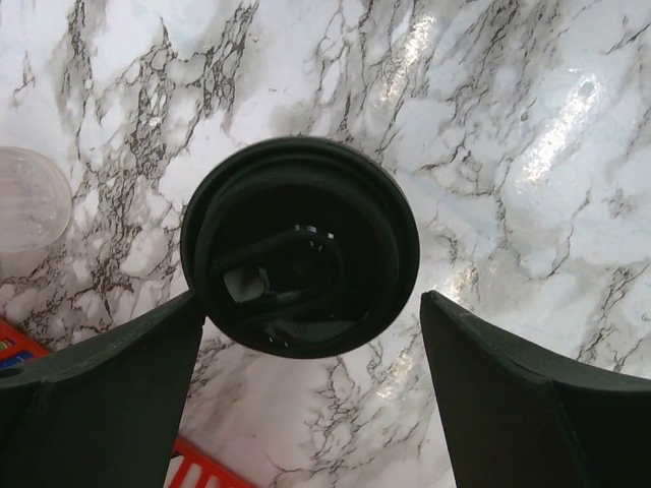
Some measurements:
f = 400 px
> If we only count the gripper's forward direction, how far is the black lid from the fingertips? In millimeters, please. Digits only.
14
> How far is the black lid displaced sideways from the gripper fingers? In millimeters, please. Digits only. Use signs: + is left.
3
